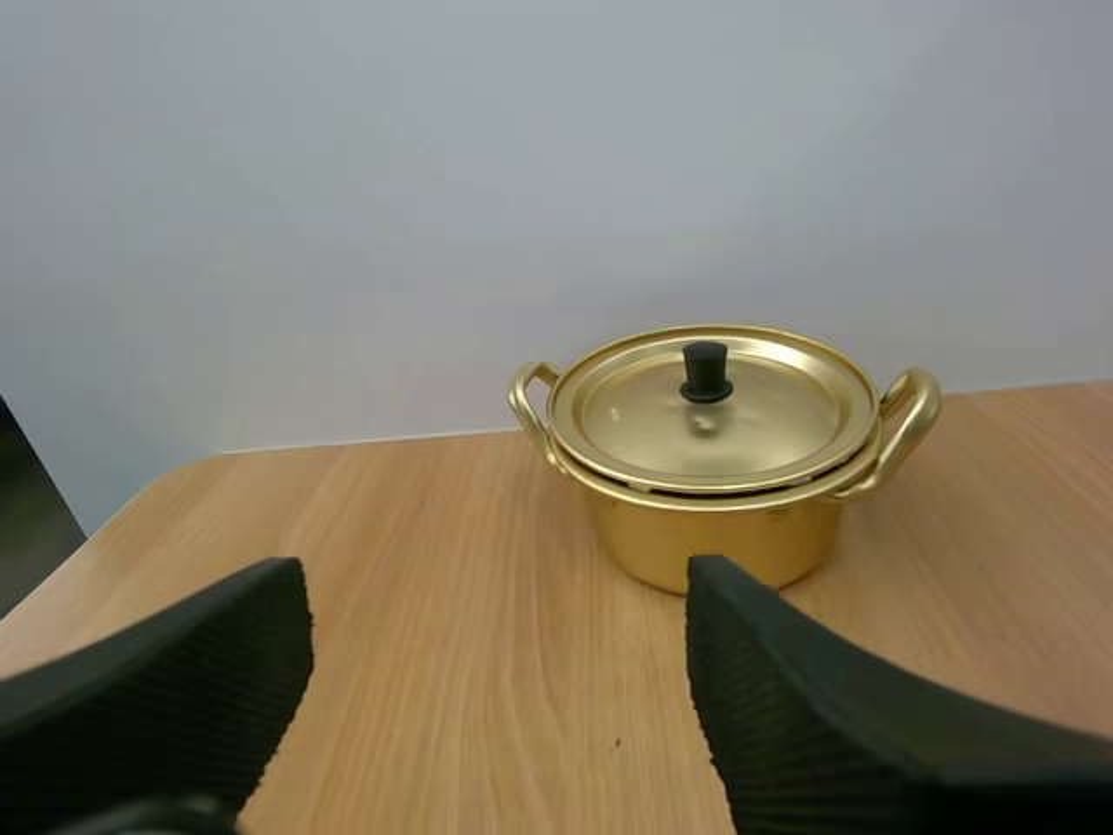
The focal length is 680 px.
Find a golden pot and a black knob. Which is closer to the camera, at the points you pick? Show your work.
Golden pot: at (713, 522), depth: about 29.3 cm
Black knob: at (705, 371), depth: about 34.0 cm
Compare the depths: 29.3 < 34.0
Answer: golden pot
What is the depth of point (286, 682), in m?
0.11
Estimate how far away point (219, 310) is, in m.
0.48
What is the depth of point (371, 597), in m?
0.36
